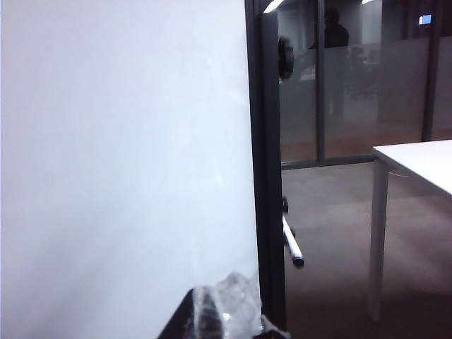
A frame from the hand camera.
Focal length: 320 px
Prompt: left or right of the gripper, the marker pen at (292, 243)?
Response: Right.

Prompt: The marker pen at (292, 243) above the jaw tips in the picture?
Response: Yes.

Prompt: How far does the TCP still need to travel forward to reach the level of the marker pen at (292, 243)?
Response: About 27.5 centimetres.

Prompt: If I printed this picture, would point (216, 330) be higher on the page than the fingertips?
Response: No.

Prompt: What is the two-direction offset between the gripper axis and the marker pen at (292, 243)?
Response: Right 9.3 centimetres, then down 24.9 centimetres.

